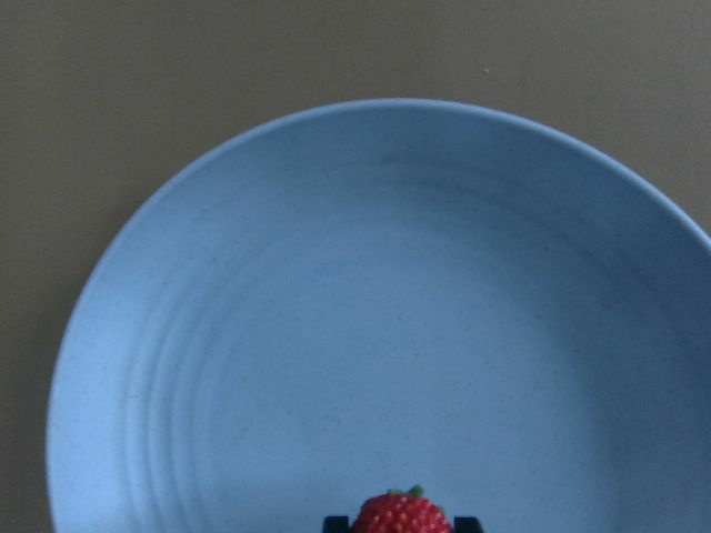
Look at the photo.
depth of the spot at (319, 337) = 18.1 cm
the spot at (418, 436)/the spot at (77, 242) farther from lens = the spot at (77, 242)
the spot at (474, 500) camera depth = 17.1 cm
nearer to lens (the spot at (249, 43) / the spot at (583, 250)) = the spot at (583, 250)
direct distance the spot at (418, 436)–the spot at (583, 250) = 8.2 cm
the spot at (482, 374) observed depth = 17.0 cm
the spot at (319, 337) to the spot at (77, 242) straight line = 10.5 cm
